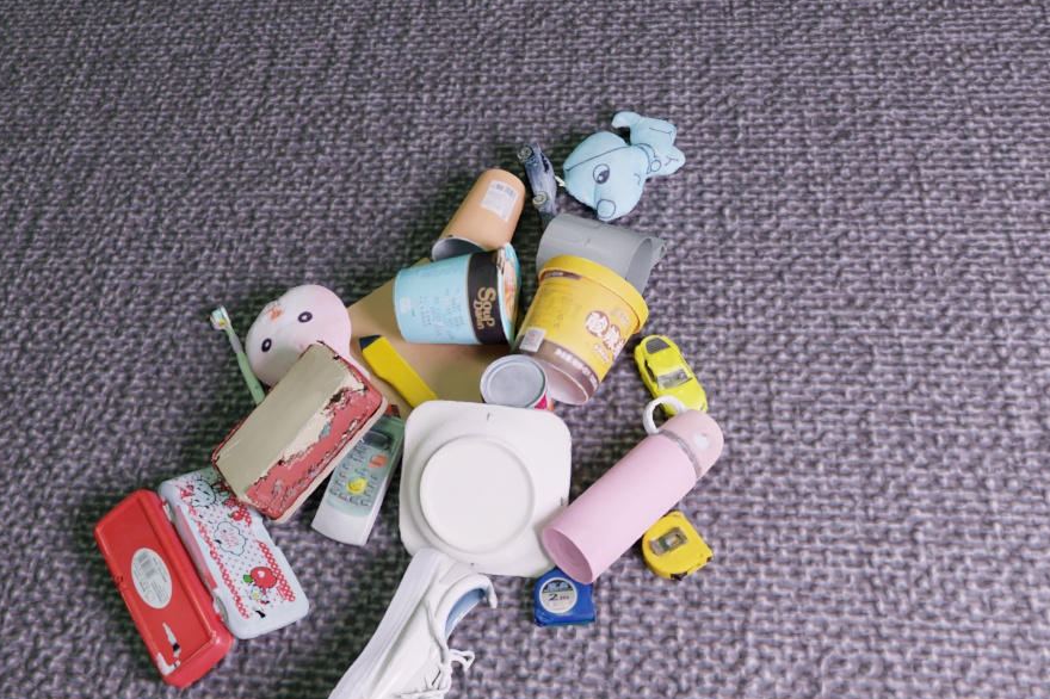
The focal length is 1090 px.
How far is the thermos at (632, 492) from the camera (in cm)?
102.2
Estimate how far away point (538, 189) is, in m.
1.232
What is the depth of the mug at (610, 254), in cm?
118.5
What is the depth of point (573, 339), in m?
1.053
